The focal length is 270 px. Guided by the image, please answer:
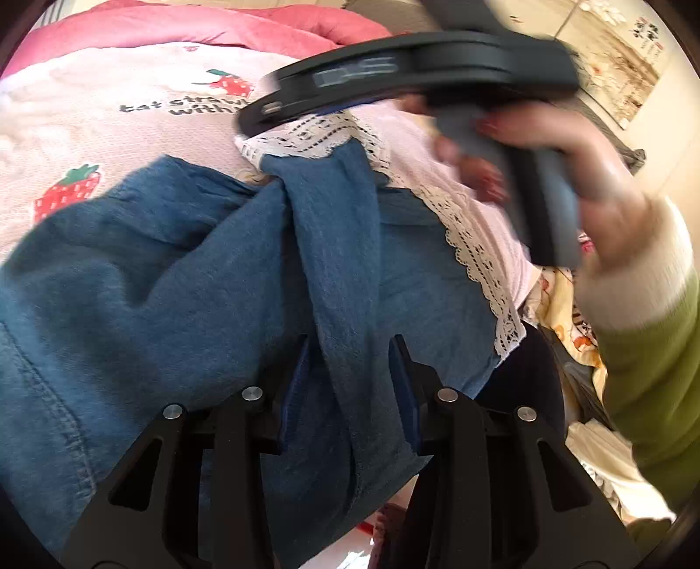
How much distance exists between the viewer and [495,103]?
0.235 ft

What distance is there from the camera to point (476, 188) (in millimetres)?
123

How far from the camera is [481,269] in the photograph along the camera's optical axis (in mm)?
244

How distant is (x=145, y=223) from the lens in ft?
0.341

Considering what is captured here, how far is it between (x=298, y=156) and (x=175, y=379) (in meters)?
0.145

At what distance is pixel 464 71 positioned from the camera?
0.197 feet

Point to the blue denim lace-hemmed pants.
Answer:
[183, 285]

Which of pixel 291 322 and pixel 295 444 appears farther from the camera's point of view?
pixel 291 322

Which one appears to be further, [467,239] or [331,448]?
[467,239]

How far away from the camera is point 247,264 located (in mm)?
116

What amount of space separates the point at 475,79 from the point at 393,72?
27 mm

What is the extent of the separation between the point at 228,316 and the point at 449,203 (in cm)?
24.7

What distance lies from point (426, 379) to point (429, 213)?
0.623ft

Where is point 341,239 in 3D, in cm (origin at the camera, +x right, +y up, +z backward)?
(-0.5, 2.1, -14.3)

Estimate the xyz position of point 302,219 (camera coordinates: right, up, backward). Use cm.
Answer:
(-2.4, 3.0, -13.1)

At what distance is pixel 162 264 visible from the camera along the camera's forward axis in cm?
10.6

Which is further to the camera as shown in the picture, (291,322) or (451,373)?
(451,373)

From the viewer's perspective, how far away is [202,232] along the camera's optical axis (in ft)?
0.397
